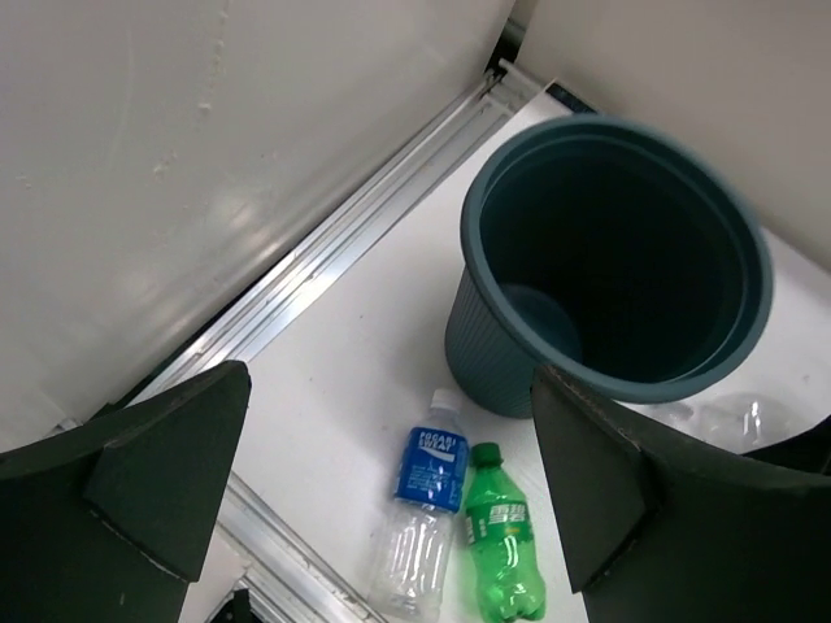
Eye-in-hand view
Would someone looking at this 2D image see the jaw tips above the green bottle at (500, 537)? Yep.
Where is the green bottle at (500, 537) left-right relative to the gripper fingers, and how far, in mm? Compared with the fingertips, the green bottle at (500, 537) sits off to the side by 91 mm right.
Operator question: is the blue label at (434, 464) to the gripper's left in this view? Nope
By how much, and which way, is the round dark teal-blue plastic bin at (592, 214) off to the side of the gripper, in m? The horizontal offset in the image from the tool tip to the round dark teal-blue plastic bin at (592, 214) is 0.180 m right.
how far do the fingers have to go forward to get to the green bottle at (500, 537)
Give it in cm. The approach depth from the fingertips to the green bottle at (500, 537) is about 5.5 cm.
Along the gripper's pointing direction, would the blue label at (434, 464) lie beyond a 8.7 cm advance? Yep
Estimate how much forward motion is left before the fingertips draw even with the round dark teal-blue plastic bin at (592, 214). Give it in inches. In the gripper's forward direction, the gap from the tips to the round dark teal-blue plastic bin at (592, 214) measures 11.8 in.
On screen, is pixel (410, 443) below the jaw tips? Yep.
